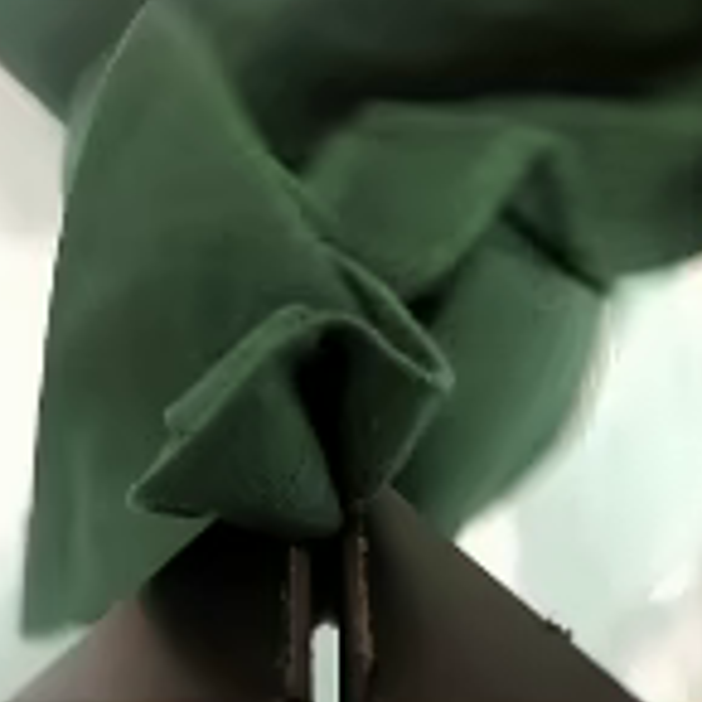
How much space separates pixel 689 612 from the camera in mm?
692

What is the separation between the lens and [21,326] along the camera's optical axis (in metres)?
0.516

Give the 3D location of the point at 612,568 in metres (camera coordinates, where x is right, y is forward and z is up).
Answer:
(0.150, 0.671, -0.125)

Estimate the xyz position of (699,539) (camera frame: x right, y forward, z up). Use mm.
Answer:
(211, 710, -115)

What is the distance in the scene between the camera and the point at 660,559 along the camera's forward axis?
27.17 inches

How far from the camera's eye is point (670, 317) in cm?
73.3

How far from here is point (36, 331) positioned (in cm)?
51.9

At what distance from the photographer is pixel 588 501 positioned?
671 millimetres

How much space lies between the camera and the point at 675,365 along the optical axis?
72.8 cm

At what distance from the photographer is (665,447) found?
71.0 cm

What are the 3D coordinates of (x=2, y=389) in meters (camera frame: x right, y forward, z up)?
(-0.153, 0.511, -0.017)

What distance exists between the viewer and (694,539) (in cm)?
70.8
